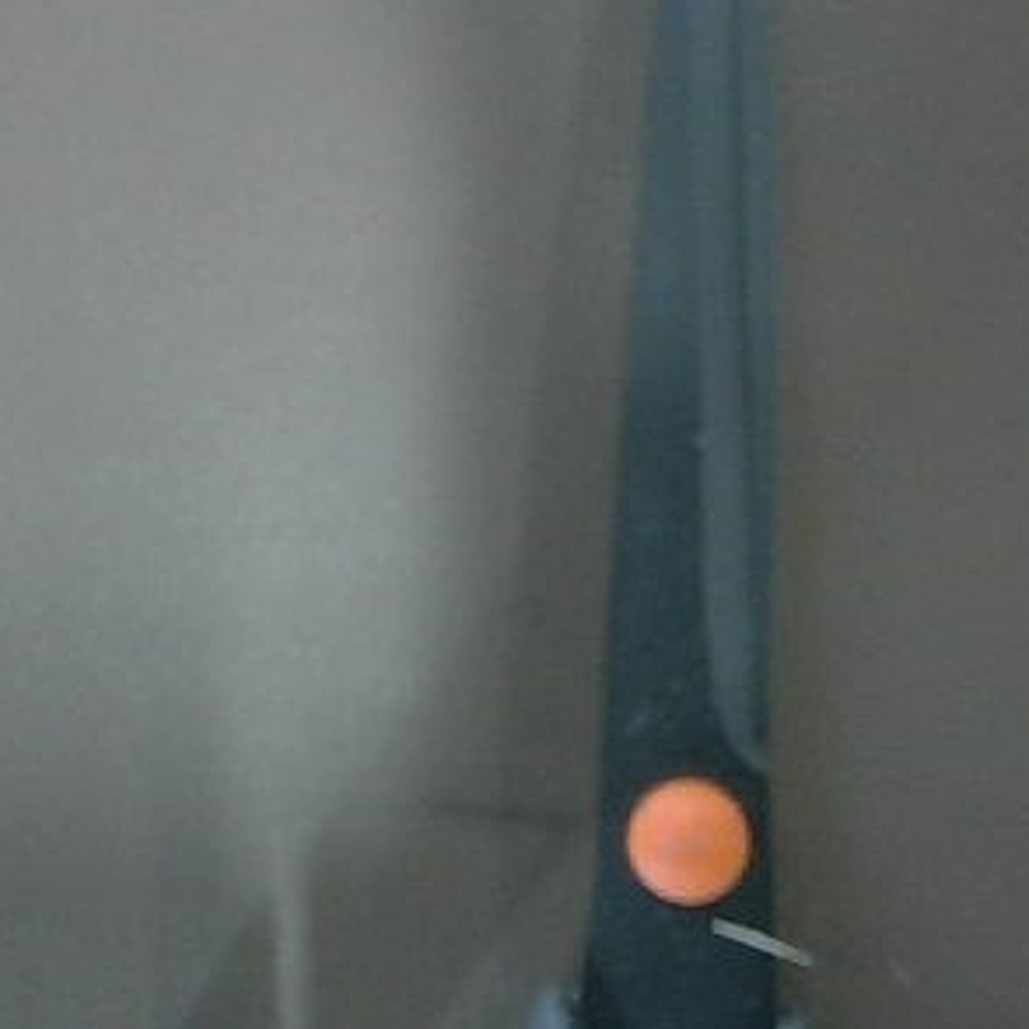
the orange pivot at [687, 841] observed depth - 14cm
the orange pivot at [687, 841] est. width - 1cm
